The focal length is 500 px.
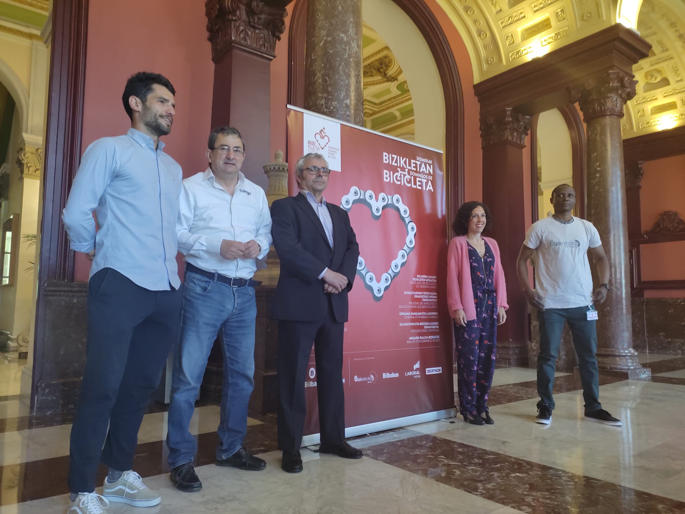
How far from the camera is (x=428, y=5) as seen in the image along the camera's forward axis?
7441mm

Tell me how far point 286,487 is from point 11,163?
10.6 metres

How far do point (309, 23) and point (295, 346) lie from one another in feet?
8.71

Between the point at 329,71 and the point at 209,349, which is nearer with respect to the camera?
the point at 209,349

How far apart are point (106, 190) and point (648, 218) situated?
1158cm

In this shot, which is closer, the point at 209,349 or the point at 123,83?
the point at 209,349

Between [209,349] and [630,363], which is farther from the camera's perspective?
[630,363]

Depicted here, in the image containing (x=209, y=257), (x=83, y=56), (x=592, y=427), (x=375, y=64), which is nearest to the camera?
(x=209, y=257)

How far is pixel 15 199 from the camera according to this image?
937 cm

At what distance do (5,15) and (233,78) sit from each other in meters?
5.22

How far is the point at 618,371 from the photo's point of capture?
5715 millimetres

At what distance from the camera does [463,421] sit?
3361mm

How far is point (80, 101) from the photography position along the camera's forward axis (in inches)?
156

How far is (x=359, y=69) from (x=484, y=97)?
450 centimetres

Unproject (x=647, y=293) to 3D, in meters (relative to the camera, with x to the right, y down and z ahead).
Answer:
(6.31, 0.75, 10.40)

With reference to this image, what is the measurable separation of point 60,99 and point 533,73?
5934 mm

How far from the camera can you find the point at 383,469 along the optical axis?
7.64ft

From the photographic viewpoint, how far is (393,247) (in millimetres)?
3178

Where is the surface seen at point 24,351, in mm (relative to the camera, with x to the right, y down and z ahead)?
(-4696, 1400, 7441)

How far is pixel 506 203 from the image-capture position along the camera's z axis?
7.26 metres

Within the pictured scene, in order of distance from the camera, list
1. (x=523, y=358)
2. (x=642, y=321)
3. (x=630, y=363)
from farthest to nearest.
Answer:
1. (x=642, y=321)
2. (x=523, y=358)
3. (x=630, y=363)

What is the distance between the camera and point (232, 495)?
1992mm

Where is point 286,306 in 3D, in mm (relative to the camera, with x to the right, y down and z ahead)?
(-269, 236, 2402)
